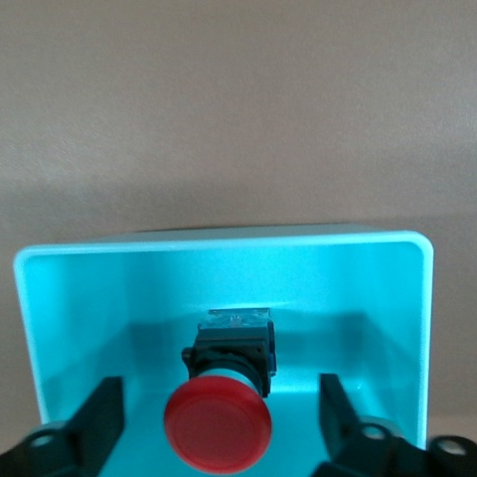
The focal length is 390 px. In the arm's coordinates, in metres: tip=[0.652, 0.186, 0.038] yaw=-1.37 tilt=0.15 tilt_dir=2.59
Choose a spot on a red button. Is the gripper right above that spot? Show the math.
Red button: at (218, 424)
Where the gripper would land: (222, 388)
Error right in the picture ≈ 0.004 m
Error up in the picture ≈ 0.006 m (as if seen from straight overhead; perspective puts the point's pixel below the landing spot)
Picture right, in the arm's axes = (cos(yaw), sin(yaw)) = (cos(-1.37), sin(-1.37)) = (0.199, -0.980)
Picture up, in the arm's axes = (-sin(yaw), cos(yaw)) = (0.980, 0.199)
Move = error right × picture right + error up × picture up = 0.004 × (0.199, -0.980) + 0.006 × (0.980, 0.199) = (0.007, -0.003) m
New position = tip + move = (0.652, 0.186) + (0.007, -0.003) = (0.659, 0.183) m
Length of the move = √(0.007² + (-0.003)²) = 0.008 m
Lined up (within 0.02 m)? 0.008 < 0.02, so yes
